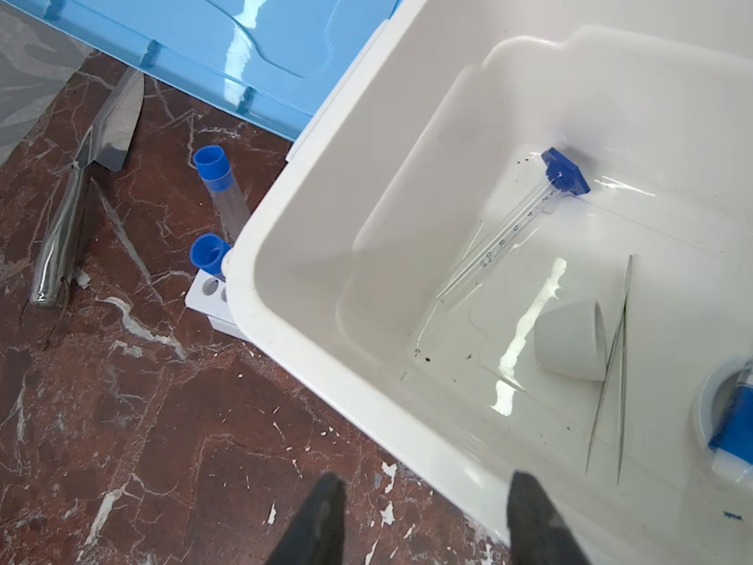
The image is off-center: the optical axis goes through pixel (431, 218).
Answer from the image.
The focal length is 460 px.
Query: From the gripper camera's point of view, where exactly is the small white cup? Please answer with x, y, z in mm using the axes x right, y down, z forward.
Result: (90, 55, 277)
